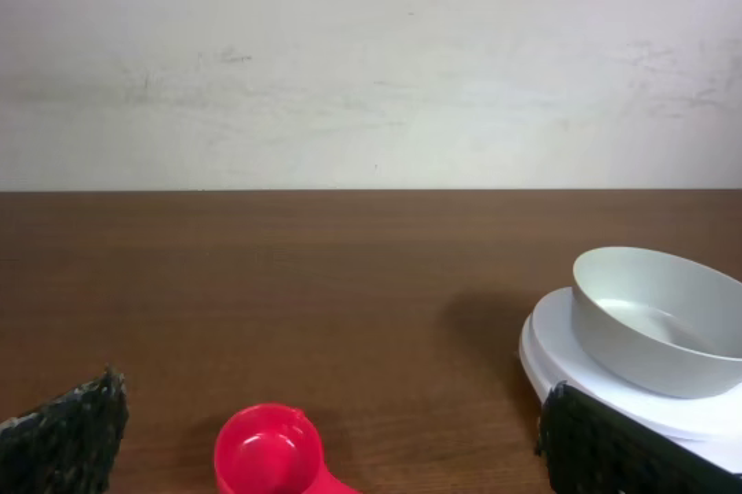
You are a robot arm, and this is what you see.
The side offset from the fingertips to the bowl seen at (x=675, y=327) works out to 24.7 centimeters to the right.
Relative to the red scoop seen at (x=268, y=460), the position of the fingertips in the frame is higher.
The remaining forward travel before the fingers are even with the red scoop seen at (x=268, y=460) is 10.6 centimeters.
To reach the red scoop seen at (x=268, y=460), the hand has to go left.
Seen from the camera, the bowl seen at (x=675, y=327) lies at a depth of 32.6 centimeters.
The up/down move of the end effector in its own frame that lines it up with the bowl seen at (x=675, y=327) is 12.4 centimeters down.
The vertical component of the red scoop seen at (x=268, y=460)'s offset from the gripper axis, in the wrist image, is 15.2 centimeters down.
